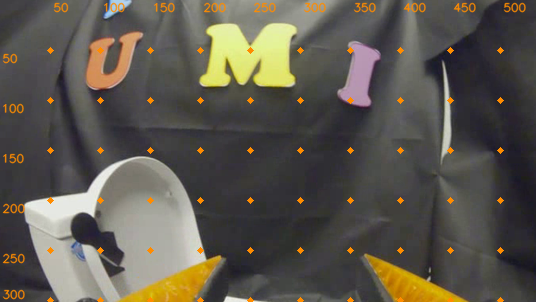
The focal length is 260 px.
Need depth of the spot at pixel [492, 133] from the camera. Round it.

Around 57 centimeters

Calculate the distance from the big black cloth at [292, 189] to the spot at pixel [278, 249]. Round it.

Around 33 centimeters

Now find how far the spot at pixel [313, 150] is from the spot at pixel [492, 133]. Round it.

Around 70 centimeters

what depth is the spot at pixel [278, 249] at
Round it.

Around 109 centimeters

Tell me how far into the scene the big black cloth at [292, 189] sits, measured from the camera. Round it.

Around 107 centimeters

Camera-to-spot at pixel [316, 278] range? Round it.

Around 107 centimeters

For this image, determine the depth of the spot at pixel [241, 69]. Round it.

Around 100 centimeters

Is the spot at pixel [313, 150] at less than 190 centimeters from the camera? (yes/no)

Yes

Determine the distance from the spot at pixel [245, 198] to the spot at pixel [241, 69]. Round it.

Around 61 centimeters

